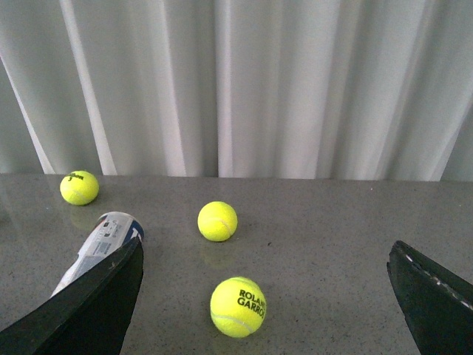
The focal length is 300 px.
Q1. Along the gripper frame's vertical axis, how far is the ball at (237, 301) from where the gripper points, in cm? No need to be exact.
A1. In the end effector's frame, the vertical correction needed to align with the ball at (237, 301) is 22 centimeters down.

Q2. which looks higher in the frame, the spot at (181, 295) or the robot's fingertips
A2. The robot's fingertips are higher in the frame.

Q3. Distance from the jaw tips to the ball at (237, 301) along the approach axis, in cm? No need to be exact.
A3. In the gripper's forward direction, the gap from the tips to the ball at (237, 301) measures 15 centimeters.

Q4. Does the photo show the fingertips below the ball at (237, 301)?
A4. No.

